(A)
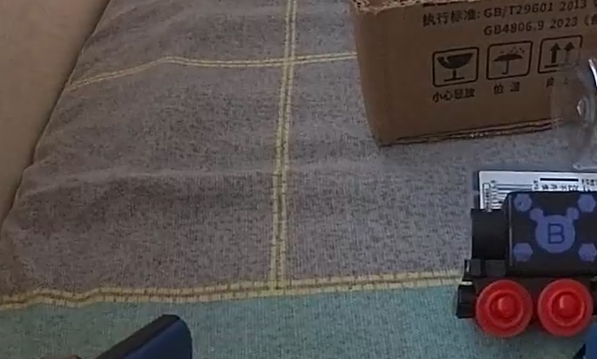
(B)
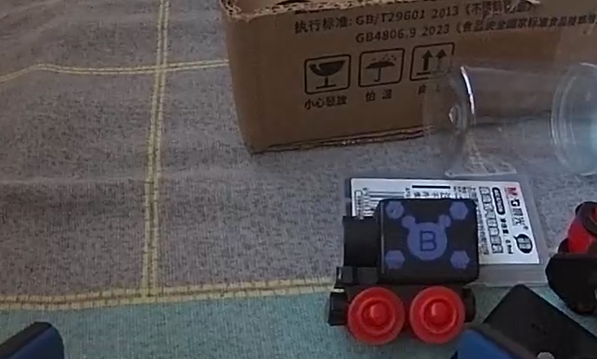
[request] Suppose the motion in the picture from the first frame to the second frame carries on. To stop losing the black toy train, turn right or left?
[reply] Left
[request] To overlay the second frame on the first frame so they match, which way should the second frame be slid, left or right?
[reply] Right
